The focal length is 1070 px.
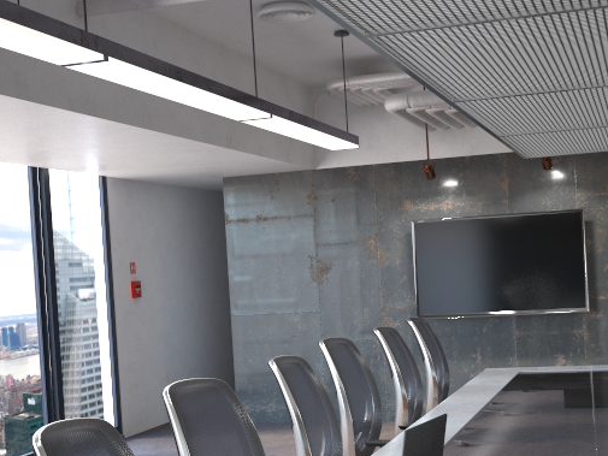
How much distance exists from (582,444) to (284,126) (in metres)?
3.06

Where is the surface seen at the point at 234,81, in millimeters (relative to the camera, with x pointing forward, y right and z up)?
(8738, -565, 1185)

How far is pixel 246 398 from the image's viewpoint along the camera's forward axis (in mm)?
10905

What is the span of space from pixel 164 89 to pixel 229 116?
1016 millimetres

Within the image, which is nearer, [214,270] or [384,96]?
[384,96]

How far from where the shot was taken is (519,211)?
397 inches

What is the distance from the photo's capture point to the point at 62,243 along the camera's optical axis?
9640 millimetres

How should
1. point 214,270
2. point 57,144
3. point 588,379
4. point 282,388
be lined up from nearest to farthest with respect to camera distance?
point 282,388, point 588,379, point 57,144, point 214,270

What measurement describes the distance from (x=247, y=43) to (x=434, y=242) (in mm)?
2873

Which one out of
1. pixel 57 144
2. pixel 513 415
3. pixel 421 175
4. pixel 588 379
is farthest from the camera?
pixel 421 175

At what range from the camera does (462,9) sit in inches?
129

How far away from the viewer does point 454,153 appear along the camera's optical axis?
1030 cm

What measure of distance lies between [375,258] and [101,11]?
486 centimetres

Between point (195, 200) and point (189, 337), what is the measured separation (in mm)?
1623

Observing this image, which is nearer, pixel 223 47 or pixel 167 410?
pixel 167 410

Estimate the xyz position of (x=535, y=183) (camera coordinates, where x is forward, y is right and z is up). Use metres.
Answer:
(10.06, 2.18, 0.42)

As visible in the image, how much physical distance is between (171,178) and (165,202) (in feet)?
3.02

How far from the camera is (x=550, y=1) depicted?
3239mm

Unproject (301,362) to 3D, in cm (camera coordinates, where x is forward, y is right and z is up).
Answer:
(490, -1, -62)

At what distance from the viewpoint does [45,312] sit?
937 cm

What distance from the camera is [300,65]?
9534 millimetres

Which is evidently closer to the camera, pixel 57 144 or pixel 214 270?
pixel 57 144

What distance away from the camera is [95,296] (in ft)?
33.3
